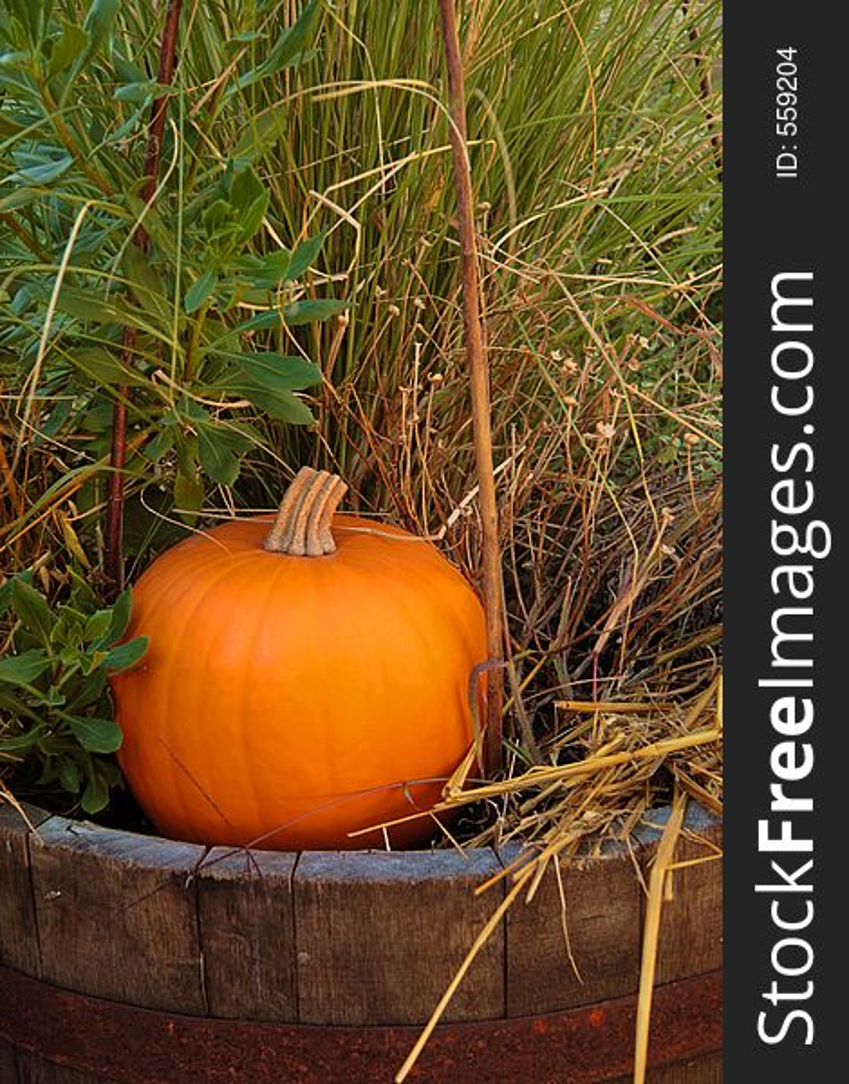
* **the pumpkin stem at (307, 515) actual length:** 0.05 metres
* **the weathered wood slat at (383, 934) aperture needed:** 0.11 metres
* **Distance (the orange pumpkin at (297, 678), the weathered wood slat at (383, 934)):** 0.15 metres
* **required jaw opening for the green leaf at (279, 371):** 0.02 metres
